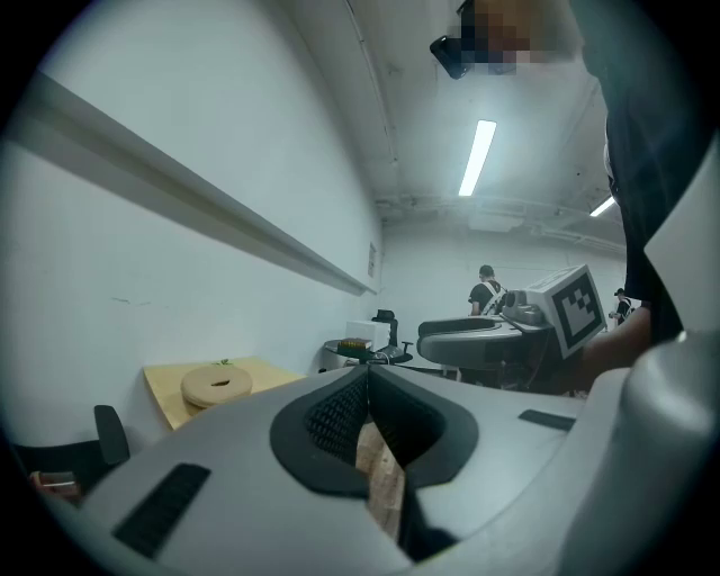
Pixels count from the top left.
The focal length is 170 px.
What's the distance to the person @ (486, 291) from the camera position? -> Approximately 1.35 meters
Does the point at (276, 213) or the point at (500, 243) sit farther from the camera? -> The point at (500, 243)
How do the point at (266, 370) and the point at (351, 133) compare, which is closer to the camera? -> The point at (266, 370)
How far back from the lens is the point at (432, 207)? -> Approximately 2.80 meters
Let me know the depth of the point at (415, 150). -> Approximately 1.70 meters
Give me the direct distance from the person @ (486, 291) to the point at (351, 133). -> Approximately 2.20 meters
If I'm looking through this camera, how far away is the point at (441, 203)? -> Approximately 2.62 meters
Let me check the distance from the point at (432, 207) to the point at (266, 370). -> Approximately 3.29 meters
